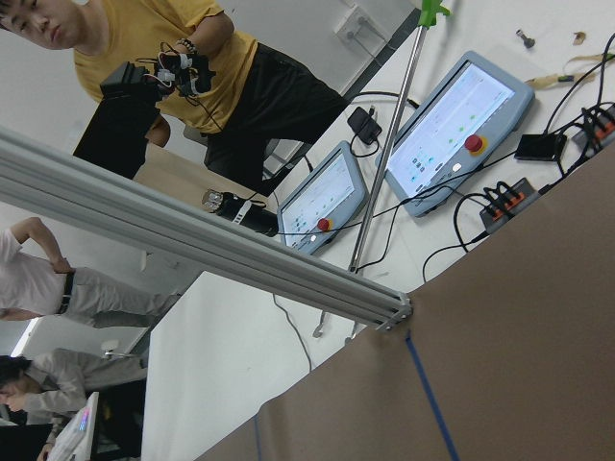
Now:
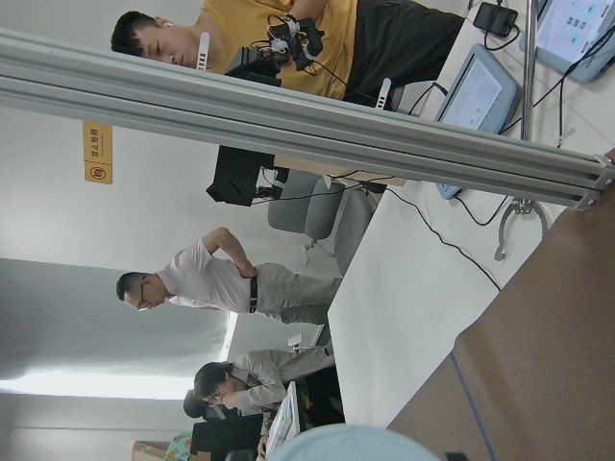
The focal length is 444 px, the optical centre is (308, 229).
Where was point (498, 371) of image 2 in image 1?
[288, 445]
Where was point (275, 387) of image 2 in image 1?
[74, 395]
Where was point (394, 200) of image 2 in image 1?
hidden
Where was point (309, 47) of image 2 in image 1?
[198, 83]
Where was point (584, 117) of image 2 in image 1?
[405, 242]
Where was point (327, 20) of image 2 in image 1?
[223, 55]
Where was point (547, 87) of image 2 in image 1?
[386, 205]
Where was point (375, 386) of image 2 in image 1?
[180, 421]
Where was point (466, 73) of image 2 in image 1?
[330, 162]
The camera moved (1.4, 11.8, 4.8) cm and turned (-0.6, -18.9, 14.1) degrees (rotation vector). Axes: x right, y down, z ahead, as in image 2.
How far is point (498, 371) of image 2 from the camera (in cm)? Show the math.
Match in image 1: (288, 445)
Lens distortion: small
With the camera's turn undone = (288, 445) rotated by (0.6, 18.9, -14.1) degrees = (493, 432)
Shift in y = 432 - 371 = 61 px
Pixels from centre = 432 - 229 = 203 px
Depth = (focal length * move down - pixels from centre * move ahead) / shift = (444 * 11.8 - 203 * 4.8) / 61 = (5239.2 - 974.4) / 61 = 4264.8 / 61 = 69.9 cm
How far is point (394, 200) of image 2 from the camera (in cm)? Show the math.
Match in image 1: hidden, so can't triangulate
Depth by eye ~ 135.9 cm
